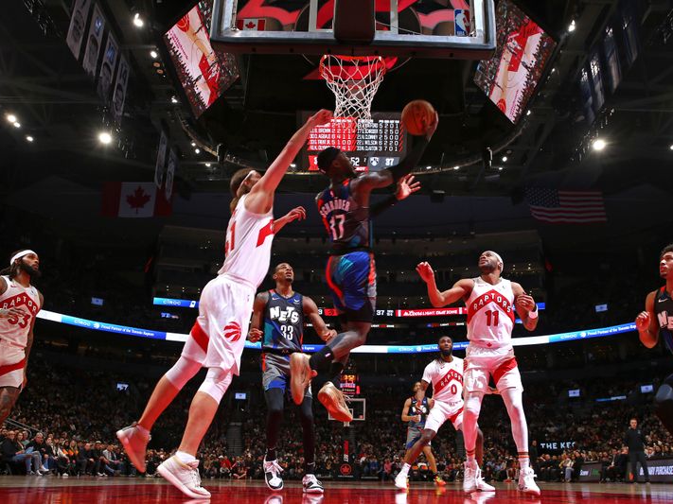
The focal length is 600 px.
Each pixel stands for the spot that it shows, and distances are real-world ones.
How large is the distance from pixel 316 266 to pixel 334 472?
52.6 ft

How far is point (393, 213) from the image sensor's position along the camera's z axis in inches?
1469

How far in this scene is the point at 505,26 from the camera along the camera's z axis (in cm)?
1330

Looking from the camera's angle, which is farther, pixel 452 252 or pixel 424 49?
pixel 452 252

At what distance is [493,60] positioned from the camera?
14.1m

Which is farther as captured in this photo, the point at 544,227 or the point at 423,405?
the point at 544,227

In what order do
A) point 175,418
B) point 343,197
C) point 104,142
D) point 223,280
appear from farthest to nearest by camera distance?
point 175,418 > point 104,142 > point 343,197 > point 223,280

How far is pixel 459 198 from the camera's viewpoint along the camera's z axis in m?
35.0

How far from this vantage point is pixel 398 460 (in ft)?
82.9

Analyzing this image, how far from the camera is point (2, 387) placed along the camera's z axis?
20.6ft

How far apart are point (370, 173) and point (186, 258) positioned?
1307 inches

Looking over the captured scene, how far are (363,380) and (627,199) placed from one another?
750 inches

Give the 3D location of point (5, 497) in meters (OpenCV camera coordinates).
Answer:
(-2.11, 1.57, 3.85)

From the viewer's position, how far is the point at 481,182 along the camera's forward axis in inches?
961

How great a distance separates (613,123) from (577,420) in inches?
697

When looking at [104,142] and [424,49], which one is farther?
[104,142]

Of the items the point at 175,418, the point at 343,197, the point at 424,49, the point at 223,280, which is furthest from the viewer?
the point at 175,418

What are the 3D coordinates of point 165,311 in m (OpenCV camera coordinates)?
(-10.72, 3.74, 37.69)

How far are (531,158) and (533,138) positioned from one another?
92 centimetres

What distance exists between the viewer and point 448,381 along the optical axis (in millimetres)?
9311

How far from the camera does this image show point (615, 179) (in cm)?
2991

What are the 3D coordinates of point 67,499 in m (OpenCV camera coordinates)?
(-1.72, 1.59, 3.87)

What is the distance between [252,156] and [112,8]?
6.39 metres
